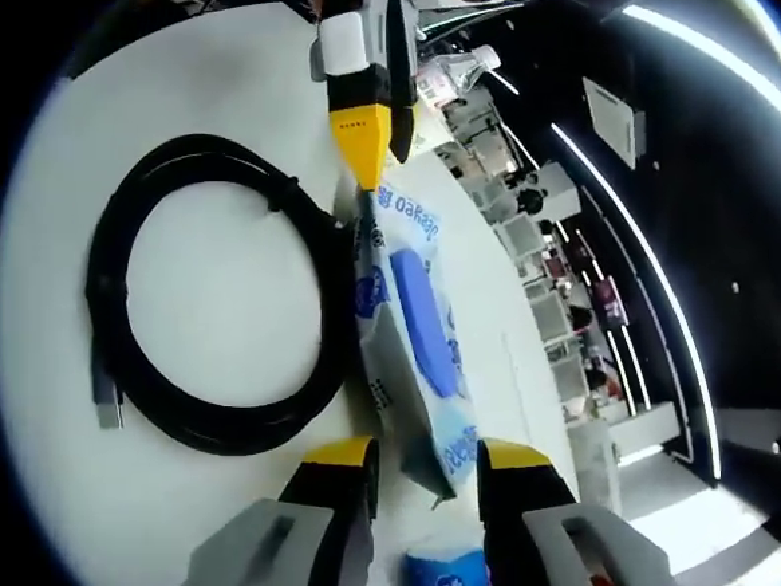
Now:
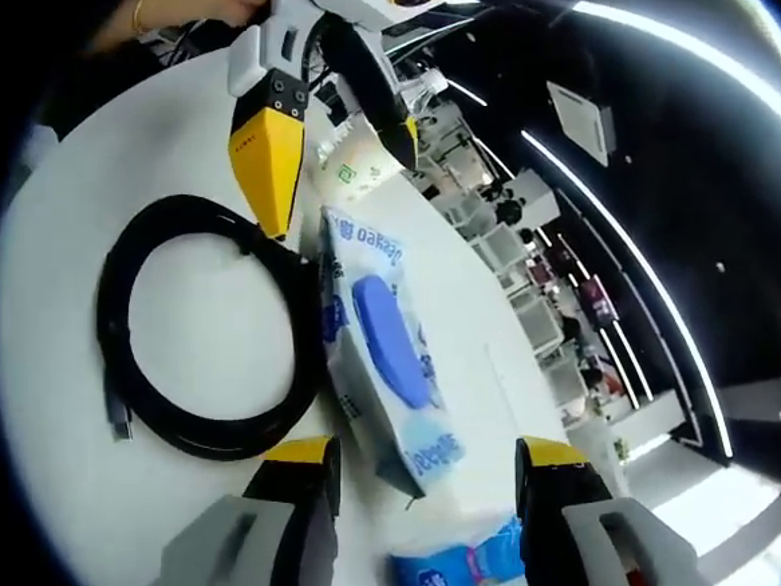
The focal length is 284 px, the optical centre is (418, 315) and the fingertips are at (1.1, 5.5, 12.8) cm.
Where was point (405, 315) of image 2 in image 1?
[437, 295]
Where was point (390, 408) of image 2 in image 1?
[425, 396]
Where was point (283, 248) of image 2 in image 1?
[317, 208]
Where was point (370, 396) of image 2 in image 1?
[407, 382]
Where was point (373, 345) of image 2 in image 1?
[410, 325]
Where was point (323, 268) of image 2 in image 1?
[359, 235]
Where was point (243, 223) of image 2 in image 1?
[275, 174]
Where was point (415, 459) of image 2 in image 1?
[446, 455]
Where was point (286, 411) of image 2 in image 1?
[307, 398]
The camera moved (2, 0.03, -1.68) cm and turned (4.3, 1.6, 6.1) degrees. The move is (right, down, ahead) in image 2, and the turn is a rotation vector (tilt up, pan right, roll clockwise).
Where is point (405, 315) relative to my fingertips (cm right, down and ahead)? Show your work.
In image 1: (437, 295)
Lens distortion: small
Corrected for the turn = (437, 295) rotated by (-4.3, -1.6, -6.1) degrees = (428, 315)
Shift in x = 428 − 405 = 23 px
Pixels from centre = 428 − 418 = 10 px
Depth = (focal length × move right − pixels from centre × move ahead) / shift = (284 × 2 − 10 × (-1.68)) / 23 = (568 − (-16.8)) / 23 = 584.8 / 23 = 25.4 cm
Right of the camera = (x − centre x) × depth / focal length = (405 − 418) × 25.4 / 284 = -1.2 cm
Down from the camera = (y − centre y) × depth / focal length = (315 − 315) × 25.4 / 284 = 0.0 cm
Offset = (right, down, depth) − fingertips = (-1.2, 0.0, 25.4) − (1.1, 5.5, 12.8) = (-2.3, -5.5, 12.6) cm
If I closed now, would that point be between the fingertips? no
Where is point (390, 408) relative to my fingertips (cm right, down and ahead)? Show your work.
In image 1: (425, 396)
Lens distortion: small
Corrected for the turn = (425, 396) rotated by (-4.3, -1.6, -6.1) degrees = (427, 419)
Shift in x = 427 − 390 = 37 px
Pixels from centre = 427 − 418 = 9 px
Depth = (focal length × move right − pixels from centre × move ahead) / shift = (284 × 2 − 9 × (-1.68)) / 37 = (568 − (-15.12)) / 37 = 583.12 / 37 = 15.8 cm
Right of the camera ≈ -1.6 cm
Down from the camera ≈ 5.4 cm
Offset = (right, down, depth) − fingertips = (-1.6, 5.4, 15.8) − (1.1, 5.5, 12.8) = (-2.7, -0.1, 3.0) cm
If I closed now, would that point be between the fingertips? no
